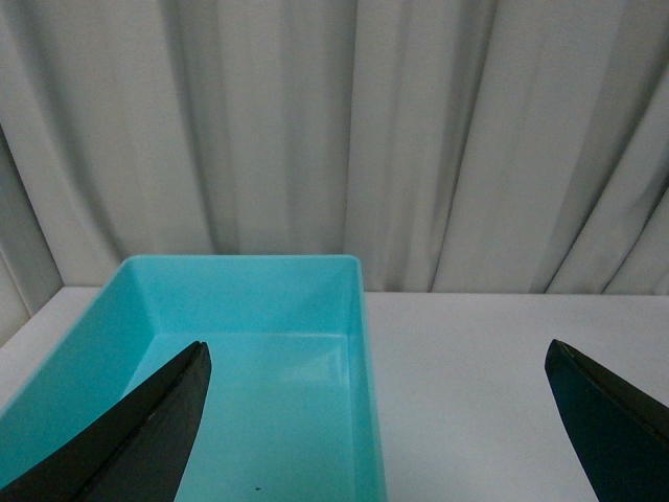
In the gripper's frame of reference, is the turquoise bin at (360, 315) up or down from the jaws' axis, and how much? Down 15.3 cm.
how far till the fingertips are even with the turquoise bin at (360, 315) 20.8 cm.
